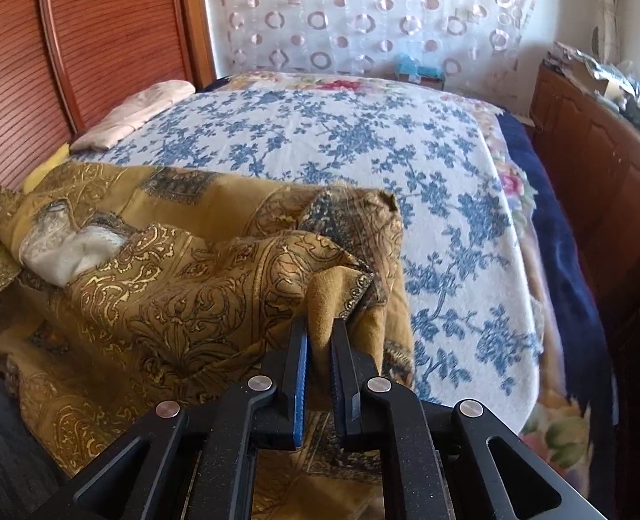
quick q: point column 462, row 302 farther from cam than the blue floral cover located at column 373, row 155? nope
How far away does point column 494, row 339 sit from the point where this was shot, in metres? about 0.157m
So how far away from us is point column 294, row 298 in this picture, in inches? about 4.9in
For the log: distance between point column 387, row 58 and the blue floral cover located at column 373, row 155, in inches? about 75.6in
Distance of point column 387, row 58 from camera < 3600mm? yep
